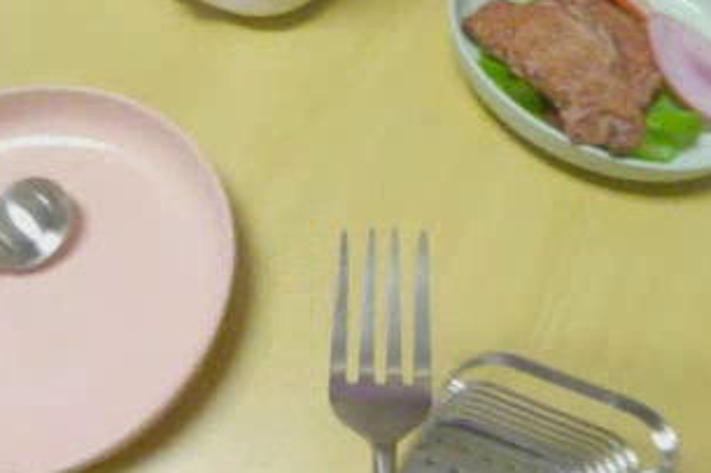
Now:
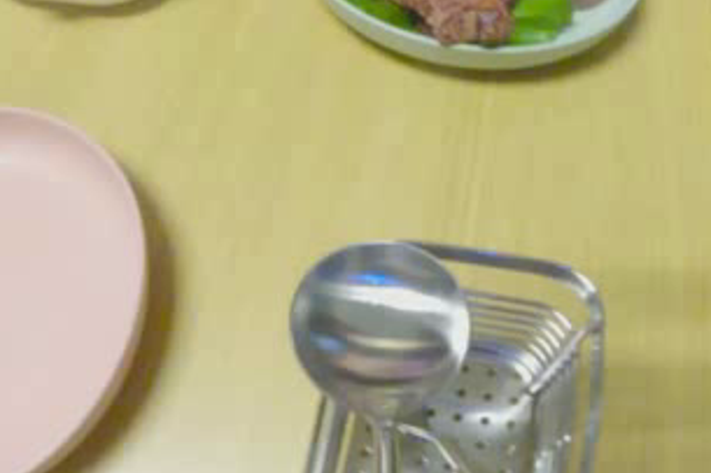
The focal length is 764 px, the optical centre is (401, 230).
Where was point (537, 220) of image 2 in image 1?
[617, 337]
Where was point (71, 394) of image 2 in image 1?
[120, 399]
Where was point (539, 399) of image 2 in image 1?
out of view
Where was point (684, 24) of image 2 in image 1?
out of view
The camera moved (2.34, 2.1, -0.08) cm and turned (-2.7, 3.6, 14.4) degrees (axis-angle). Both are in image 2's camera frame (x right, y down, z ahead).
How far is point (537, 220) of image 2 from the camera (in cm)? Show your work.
Match in image 1: (617, 337)
Lens distortion: too large to triangulate
Depth ~ 35.7 cm
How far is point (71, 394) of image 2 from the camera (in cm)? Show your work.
Match in image 1: (120, 399)
Lens distortion: too large to triangulate
Depth ~ 29.6 cm
